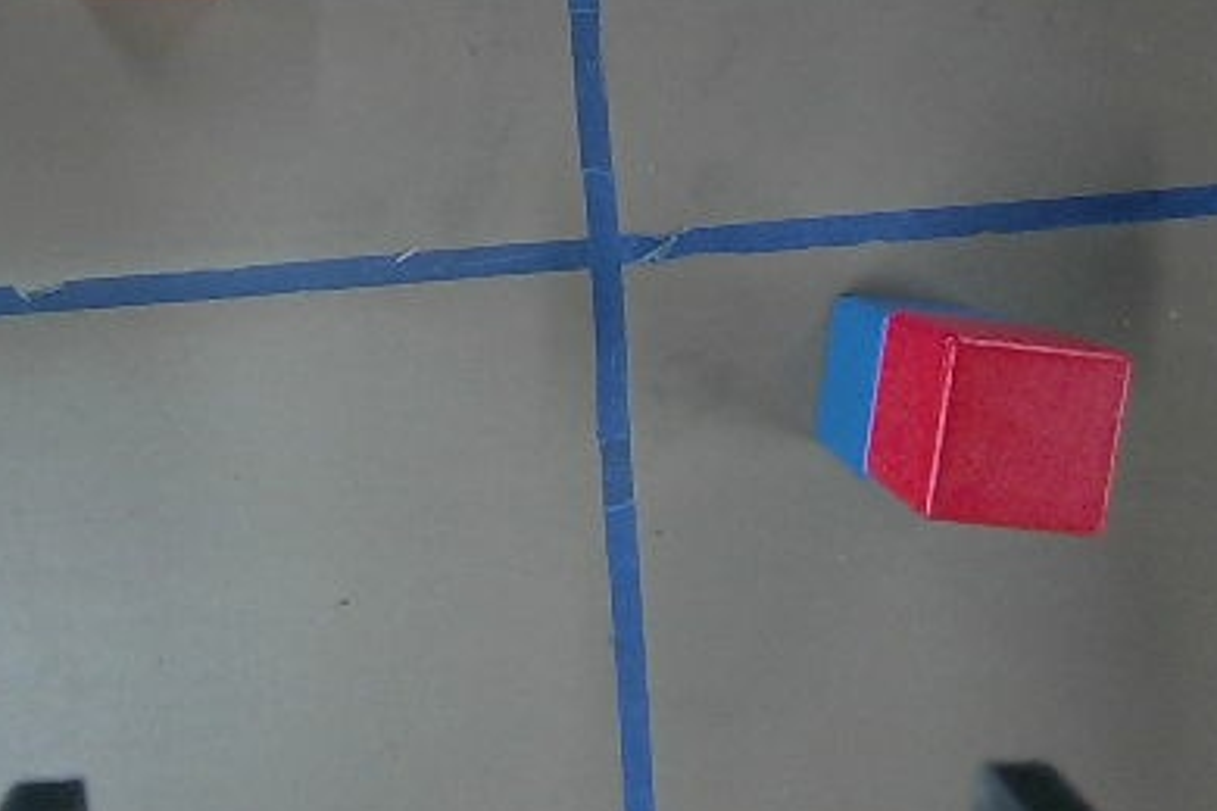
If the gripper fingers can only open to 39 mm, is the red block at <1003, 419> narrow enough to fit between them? no
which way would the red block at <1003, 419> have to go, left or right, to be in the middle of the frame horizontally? left
